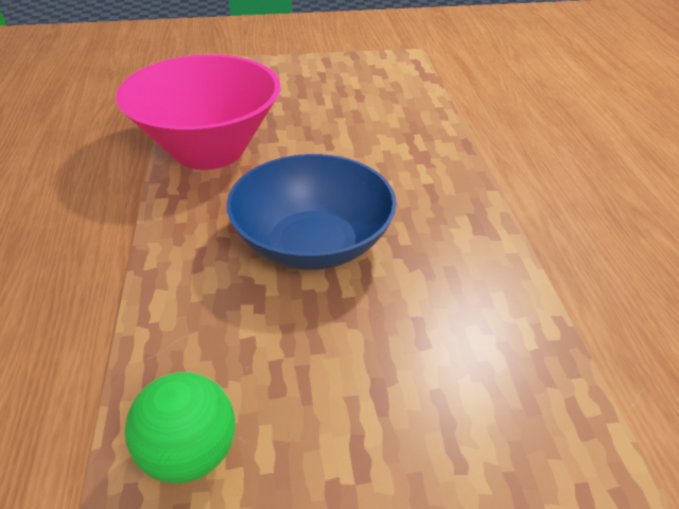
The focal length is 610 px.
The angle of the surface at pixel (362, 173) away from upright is 21 deg.
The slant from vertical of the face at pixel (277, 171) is 22 deg.
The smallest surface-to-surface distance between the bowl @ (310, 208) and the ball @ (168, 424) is 4.1 in.
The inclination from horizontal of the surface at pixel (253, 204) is 56 deg.
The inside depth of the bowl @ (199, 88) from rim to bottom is 2.4 in.
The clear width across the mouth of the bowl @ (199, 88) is 5.2 in.
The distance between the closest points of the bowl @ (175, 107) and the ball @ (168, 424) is 8.8 in.
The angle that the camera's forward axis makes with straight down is 48 deg.
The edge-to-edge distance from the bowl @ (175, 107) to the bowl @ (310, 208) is 1.6 in.
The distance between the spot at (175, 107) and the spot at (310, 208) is 7.3 in.
